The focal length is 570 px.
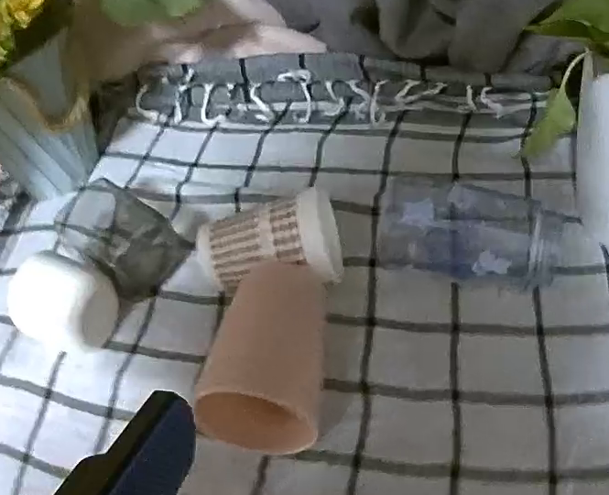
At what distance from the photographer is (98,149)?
1.866 ft

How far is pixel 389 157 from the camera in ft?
1.630

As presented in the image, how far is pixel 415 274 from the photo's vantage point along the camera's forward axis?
1.343 feet

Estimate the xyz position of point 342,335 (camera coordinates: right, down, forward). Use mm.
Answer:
(25, 61, 384)

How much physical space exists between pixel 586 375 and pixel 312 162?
0.297 metres

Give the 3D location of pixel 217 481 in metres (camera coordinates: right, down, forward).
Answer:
(-0.058, 0.144, 0.328)

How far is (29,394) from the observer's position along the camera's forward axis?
38.9 centimetres

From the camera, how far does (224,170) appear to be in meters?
0.521

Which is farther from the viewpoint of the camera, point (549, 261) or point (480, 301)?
point (480, 301)

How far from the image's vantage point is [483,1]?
0.406 metres

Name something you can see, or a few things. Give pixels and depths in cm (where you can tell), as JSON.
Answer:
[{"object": "white cup", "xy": [63, 296], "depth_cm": 37.3}, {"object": "checked paper cup", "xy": [274, 239], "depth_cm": 37.7}, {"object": "grey glass", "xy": [127, 236]}, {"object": "clear blue-patterned cup", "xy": [475, 241]}]

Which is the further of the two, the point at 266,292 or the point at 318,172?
the point at 318,172

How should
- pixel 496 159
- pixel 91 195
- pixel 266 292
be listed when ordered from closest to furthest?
pixel 266 292, pixel 496 159, pixel 91 195

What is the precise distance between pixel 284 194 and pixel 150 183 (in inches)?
5.30

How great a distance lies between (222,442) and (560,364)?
0.226 meters

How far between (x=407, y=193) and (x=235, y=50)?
0.297 m

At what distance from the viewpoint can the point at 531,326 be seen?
0.362 m

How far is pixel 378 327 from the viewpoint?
384mm
